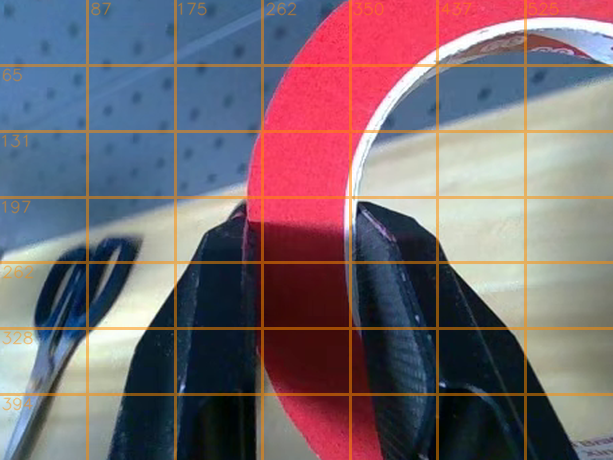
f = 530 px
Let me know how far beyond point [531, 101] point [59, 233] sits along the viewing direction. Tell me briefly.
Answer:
The front-to-back separation from point [531, 101] back to point [59, 233] is 16.6 centimeters.
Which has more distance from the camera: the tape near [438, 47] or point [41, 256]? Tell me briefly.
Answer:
Between point [41, 256] and the tape near [438, 47], the object deeper in the scene is point [41, 256].
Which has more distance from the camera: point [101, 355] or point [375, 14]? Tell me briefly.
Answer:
Between point [375, 14] and point [101, 355], the one lying at greater depth is point [101, 355].
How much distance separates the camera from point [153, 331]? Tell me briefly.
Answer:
In this image, the depth of point [153, 331] is roughly 7.0 centimeters.
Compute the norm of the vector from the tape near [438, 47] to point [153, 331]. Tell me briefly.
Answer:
Measured point to point, the tape near [438, 47] and point [153, 331] are 7.0 centimeters apart.
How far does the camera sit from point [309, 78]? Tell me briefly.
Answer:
Relative to the camera, point [309, 78] sits at a depth of 9.8 centimeters.
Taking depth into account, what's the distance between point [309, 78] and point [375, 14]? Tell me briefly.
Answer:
The estimated distance from point [375, 14] to point [309, 78] is 1.7 centimeters.
